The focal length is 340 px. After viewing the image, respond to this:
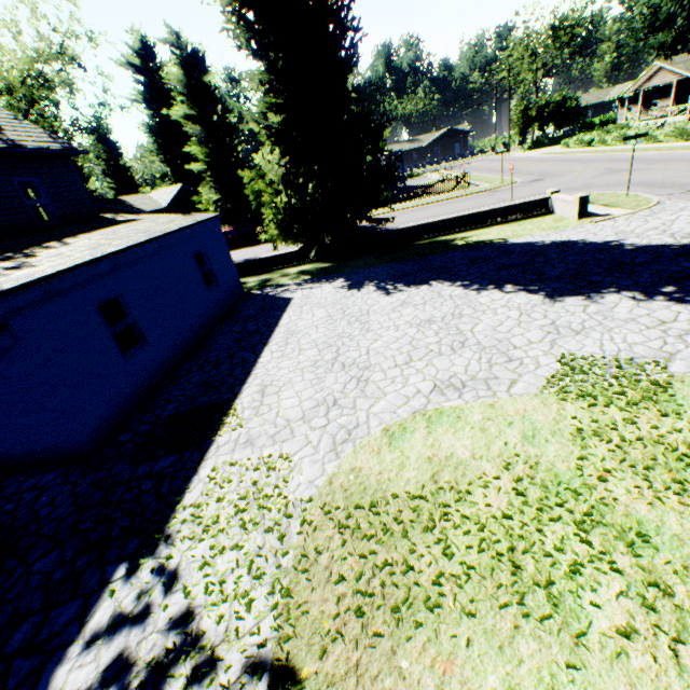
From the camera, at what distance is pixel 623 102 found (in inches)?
1975

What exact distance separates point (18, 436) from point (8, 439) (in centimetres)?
30

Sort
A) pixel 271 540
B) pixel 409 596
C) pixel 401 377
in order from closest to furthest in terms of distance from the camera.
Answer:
pixel 409 596 → pixel 271 540 → pixel 401 377

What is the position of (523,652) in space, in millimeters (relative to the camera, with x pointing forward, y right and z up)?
(3043, 1574, -2715)

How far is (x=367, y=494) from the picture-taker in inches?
191

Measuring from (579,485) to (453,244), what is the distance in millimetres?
13019

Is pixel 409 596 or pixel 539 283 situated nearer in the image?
pixel 409 596

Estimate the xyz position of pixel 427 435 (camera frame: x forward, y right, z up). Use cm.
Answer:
(559, 134, -146)

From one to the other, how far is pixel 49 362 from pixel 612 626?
358 inches

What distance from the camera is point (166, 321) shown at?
1025 cm

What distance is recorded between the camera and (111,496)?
19.4ft

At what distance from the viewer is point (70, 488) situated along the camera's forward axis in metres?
6.33

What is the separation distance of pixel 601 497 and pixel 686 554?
79cm

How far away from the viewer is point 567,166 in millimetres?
29562

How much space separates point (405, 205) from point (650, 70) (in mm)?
35951

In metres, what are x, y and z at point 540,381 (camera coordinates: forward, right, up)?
(6.14, 3.49, -0.64)

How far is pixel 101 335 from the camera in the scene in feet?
26.0

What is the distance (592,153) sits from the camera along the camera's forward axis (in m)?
33.0

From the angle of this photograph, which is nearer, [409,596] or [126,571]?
[409,596]

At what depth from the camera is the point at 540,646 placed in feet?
10.0

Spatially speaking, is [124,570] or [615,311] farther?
[615,311]

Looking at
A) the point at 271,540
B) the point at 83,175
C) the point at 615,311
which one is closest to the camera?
the point at 271,540

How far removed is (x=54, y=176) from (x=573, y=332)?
17827 millimetres
